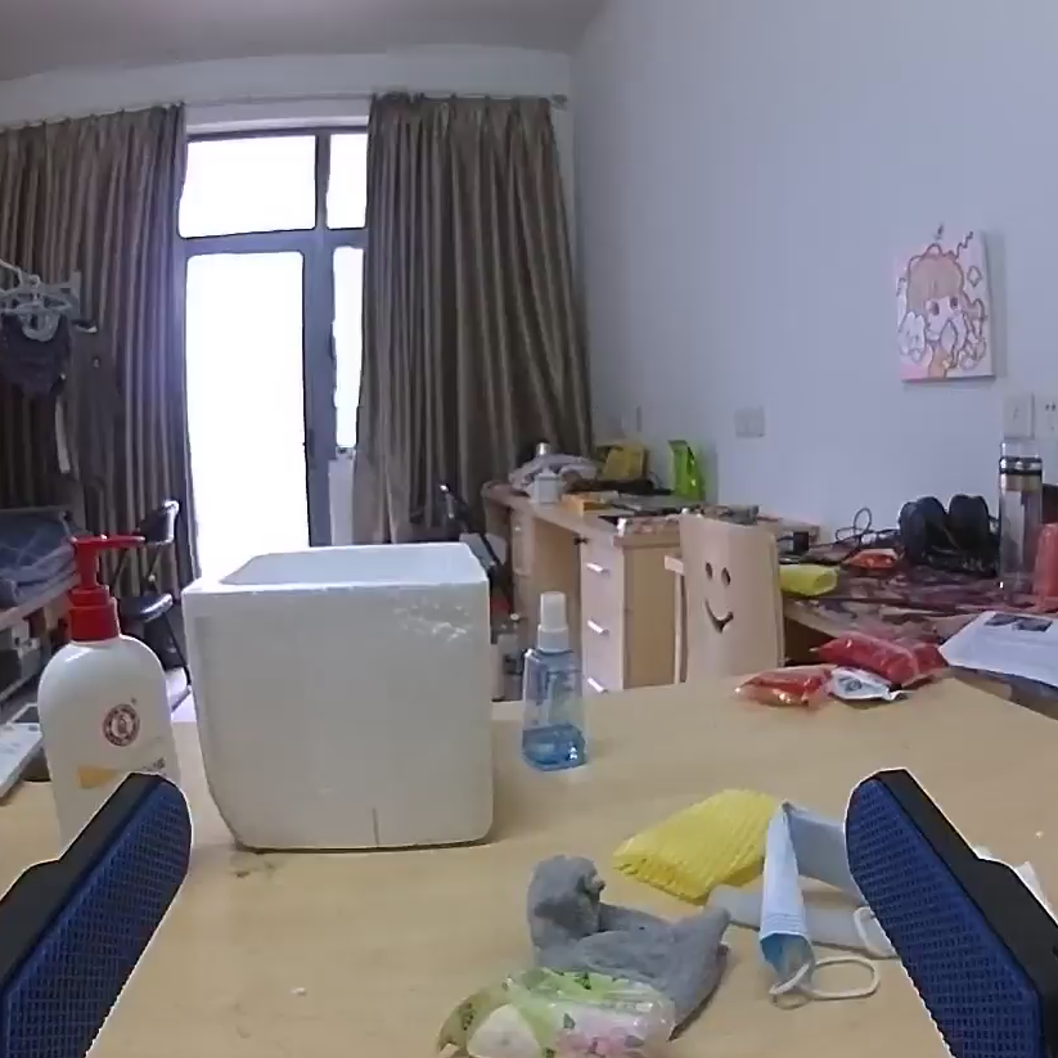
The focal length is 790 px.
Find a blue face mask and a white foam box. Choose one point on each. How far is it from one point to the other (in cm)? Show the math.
Blue face mask: at (788, 905), depth ~ 29.4 cm
White foam box: at (347, 696), depth ~ 42.1 cm
Gap across the image ~ 21.7 cm
Depth gap = 42.1 - 29.4 = 12.7 cm
Straight-line distance = sqrt(gap across the image**2 + depth gap**2) = sqrt(21.7**2 + 12.7**2) = 25.1 cm
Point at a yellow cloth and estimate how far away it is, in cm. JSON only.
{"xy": [698, 841], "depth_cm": 40.3}
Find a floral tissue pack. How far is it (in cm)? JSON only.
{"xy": [570, 1036], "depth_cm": 24.2}
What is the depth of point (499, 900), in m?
0.385
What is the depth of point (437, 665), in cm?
42.6
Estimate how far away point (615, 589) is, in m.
1.948
